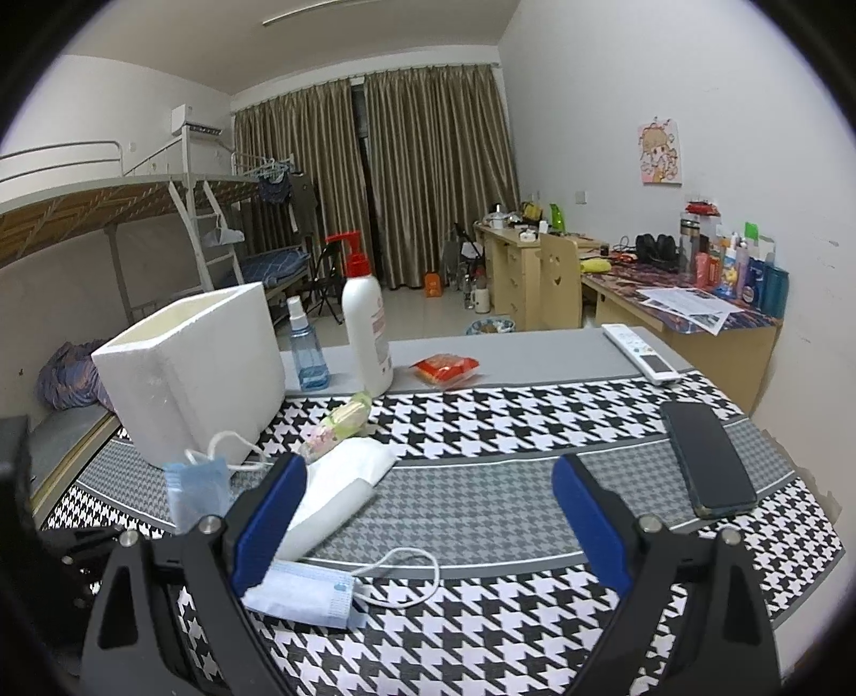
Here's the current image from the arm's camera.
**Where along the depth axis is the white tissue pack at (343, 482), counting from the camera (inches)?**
approx. 10.5 in

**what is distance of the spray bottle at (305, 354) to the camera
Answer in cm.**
approx. 41.7 cm

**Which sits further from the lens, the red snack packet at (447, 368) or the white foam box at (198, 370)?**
the red snack packet

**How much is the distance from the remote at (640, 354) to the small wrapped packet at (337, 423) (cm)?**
approx. 40.9 cm

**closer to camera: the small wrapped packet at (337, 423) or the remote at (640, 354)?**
the small wrapped packet

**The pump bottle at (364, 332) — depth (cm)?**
approx. 36.5 cm

